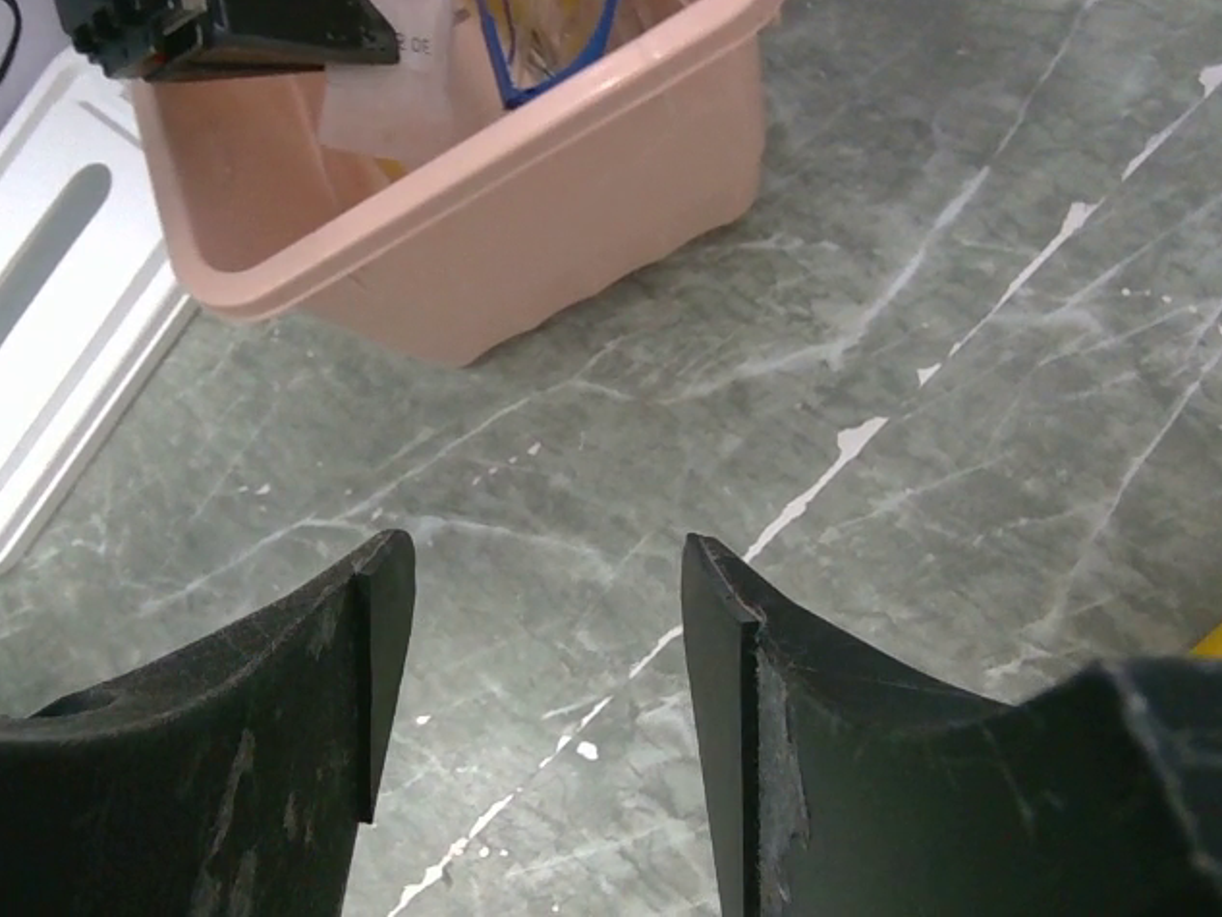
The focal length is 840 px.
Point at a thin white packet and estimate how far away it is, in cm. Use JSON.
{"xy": [390, 107], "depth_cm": 33.0}
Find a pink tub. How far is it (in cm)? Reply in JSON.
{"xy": [441, 259], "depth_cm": 28.5}
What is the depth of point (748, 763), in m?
0.090
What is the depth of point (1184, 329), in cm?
30.1
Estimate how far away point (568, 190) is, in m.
0.278
